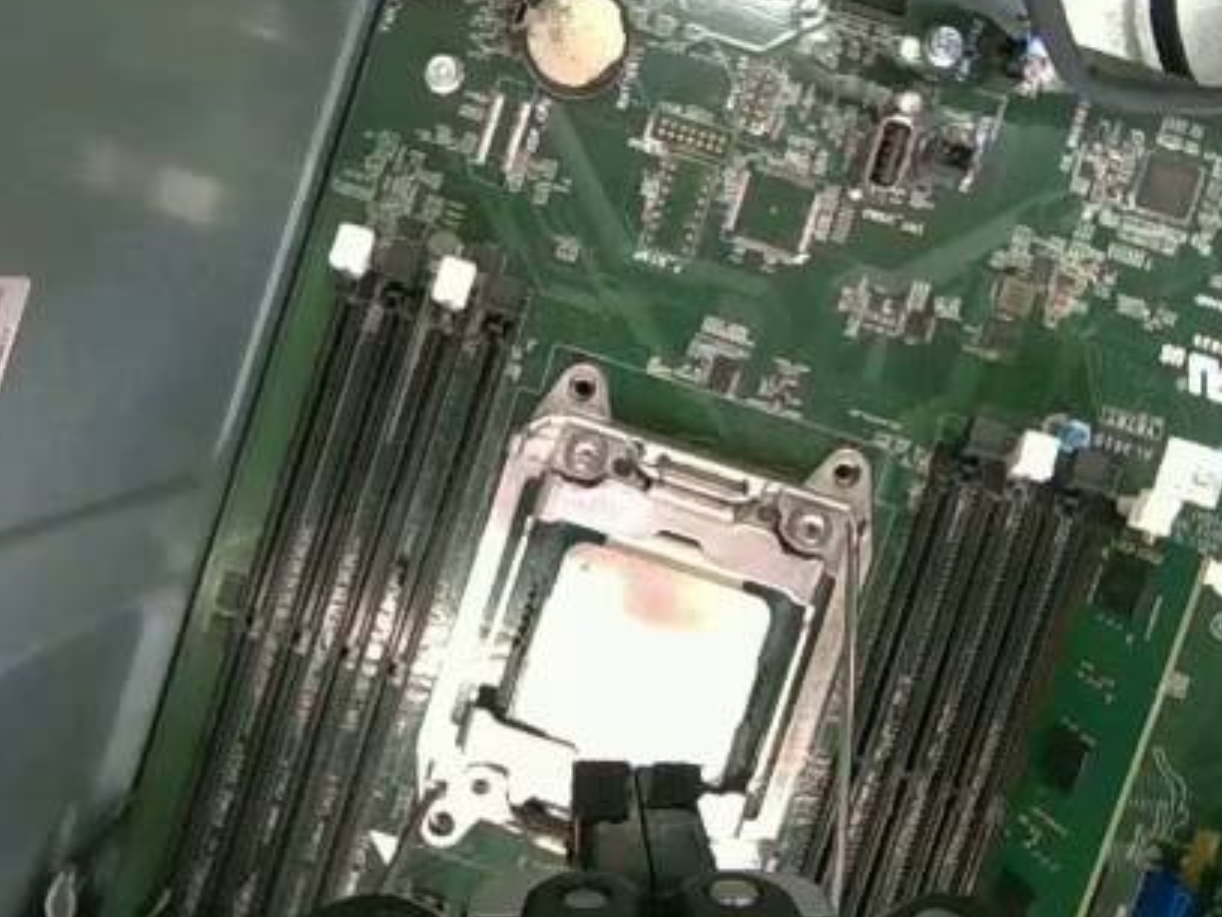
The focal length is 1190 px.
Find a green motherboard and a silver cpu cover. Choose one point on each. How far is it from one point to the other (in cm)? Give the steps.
Green motherboard: at (792, 196), depth ≈ 24.0 cm
Silver cpu cover: at (657, 591), depth ≈ 23.3 cm
Offset in the image plane ≈ 8.3 cm
Depth offset = 24.0 - 23.3 = 0.7 cm
Total distance = √(offset in the image plane² + depth offset²) = √(8.3² + 0.7²) = 8.3 cm
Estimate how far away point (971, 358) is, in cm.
23.9
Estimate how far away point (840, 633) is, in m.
0.24
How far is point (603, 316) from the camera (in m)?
0.24
